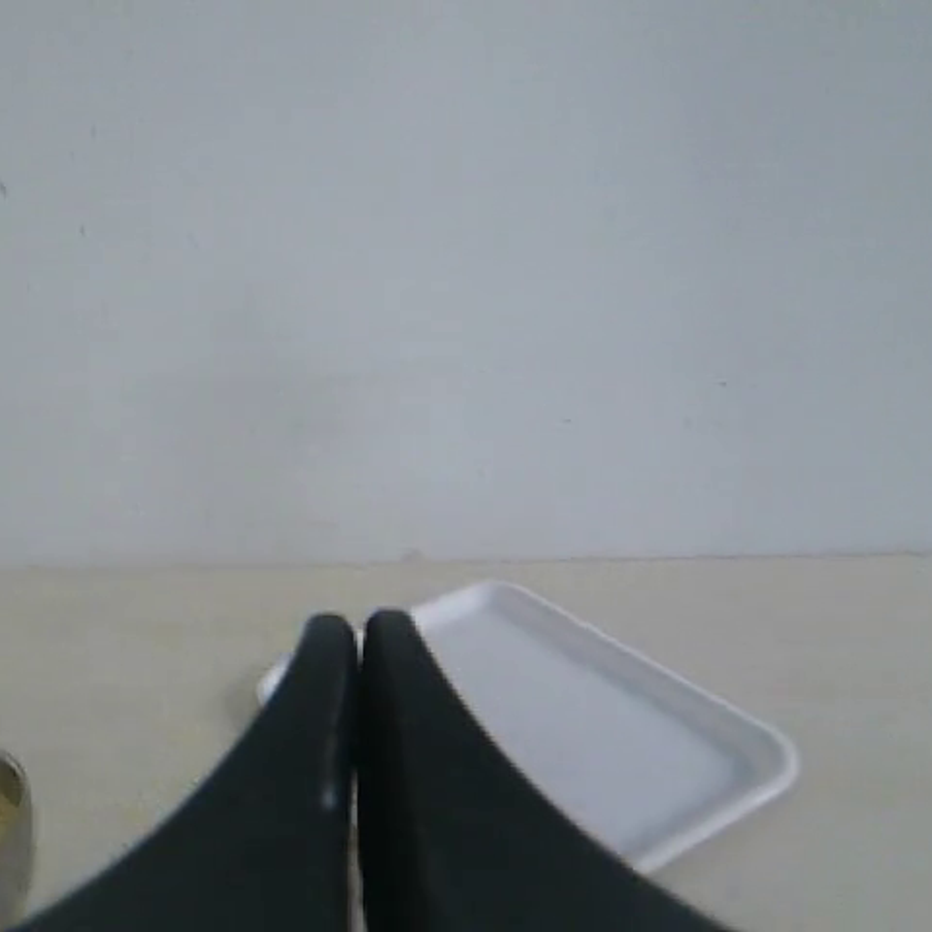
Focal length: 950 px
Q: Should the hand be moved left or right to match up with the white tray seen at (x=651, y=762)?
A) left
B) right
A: B)
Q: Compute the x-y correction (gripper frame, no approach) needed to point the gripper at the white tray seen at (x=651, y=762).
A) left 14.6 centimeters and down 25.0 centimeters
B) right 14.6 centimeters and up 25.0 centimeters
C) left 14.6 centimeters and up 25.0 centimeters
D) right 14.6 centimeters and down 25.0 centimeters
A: D)
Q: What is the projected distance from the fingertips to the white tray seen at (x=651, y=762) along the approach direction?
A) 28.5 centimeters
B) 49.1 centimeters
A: A)
